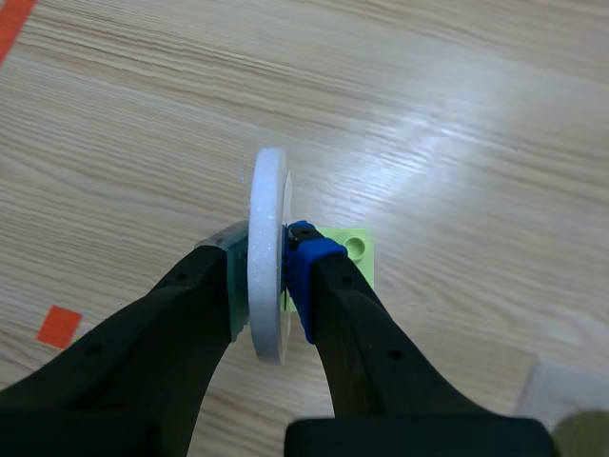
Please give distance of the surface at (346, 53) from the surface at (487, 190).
About 13.2 cm
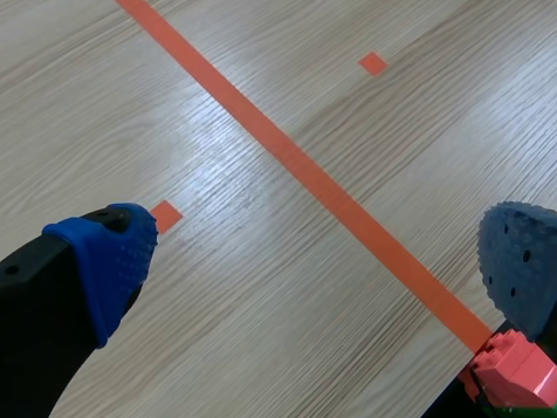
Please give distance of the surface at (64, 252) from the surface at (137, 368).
About 22.6 cm
